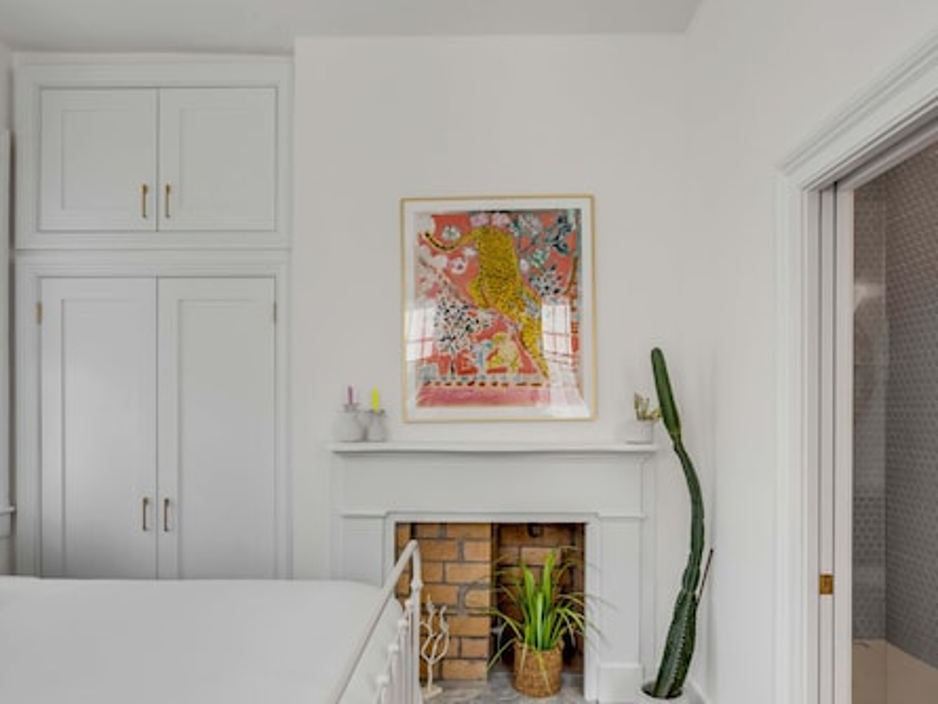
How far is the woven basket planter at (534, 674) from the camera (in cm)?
260.0
